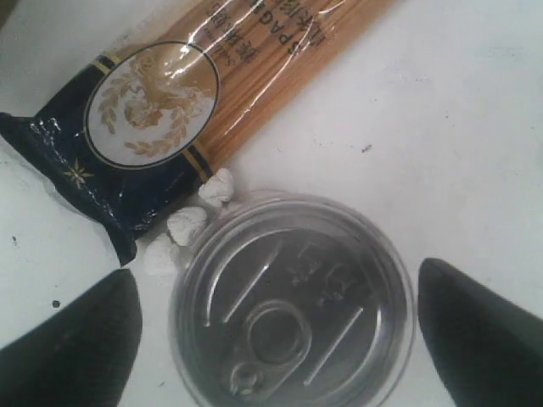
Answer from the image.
how far r the fingers from the brown orange-labelled pouch seen at [155, 114]
1) 137 mm
2) 68 mm
Answer: 1) 137 mm
